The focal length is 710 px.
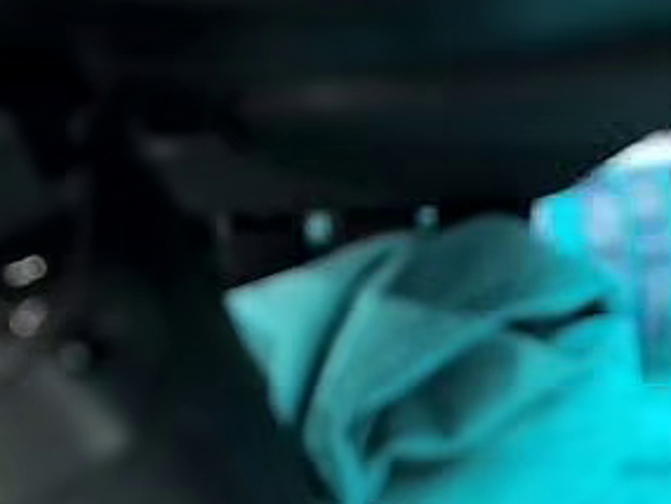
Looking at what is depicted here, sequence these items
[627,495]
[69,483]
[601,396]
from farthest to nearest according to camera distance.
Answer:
[627,495], [601,396], [69,483]

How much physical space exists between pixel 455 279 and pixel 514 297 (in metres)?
0.010

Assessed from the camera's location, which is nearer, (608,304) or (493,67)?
(493,67)

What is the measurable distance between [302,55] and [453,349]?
0.062m

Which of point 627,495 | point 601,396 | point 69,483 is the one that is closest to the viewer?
point 69,483

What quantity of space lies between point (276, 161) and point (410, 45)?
20 millimetres

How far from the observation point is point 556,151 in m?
0.084

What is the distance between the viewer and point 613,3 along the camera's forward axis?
0.066 metres

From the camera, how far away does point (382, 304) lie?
0.116 meters

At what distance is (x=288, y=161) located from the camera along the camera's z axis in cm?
7.9

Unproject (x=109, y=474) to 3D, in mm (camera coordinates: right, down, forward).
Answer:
(-23, 22, 69)

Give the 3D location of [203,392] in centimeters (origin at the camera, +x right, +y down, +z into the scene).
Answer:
(-1.4, 1.5, 7.5)

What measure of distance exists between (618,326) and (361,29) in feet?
0.246

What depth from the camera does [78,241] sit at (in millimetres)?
71

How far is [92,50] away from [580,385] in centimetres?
8.7

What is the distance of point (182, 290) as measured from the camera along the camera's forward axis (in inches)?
3.03

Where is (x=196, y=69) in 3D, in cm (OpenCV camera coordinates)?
(-1.3, -1.6, 7.0)

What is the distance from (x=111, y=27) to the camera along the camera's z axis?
6.6 centimetres

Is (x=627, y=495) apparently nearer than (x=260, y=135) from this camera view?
No

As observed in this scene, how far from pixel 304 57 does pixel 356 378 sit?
0.192 ft

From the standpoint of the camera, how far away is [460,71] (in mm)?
71

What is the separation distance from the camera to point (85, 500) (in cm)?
7.0

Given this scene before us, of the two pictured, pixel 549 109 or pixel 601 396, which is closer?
pixel 549 109
